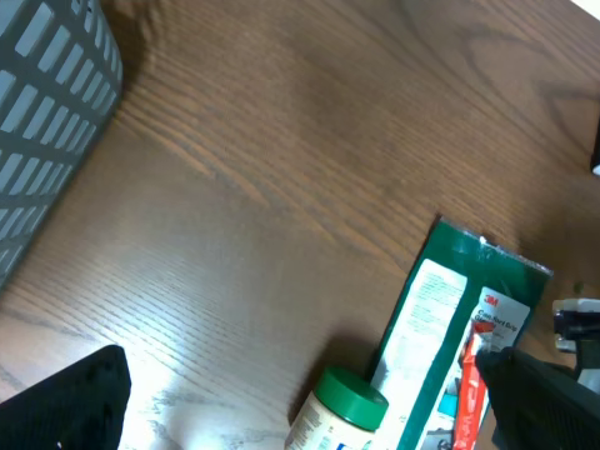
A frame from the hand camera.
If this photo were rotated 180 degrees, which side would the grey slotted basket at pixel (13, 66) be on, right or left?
right
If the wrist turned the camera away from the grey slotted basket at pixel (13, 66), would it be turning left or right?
right
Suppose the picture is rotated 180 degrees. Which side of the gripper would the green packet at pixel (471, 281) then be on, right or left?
left
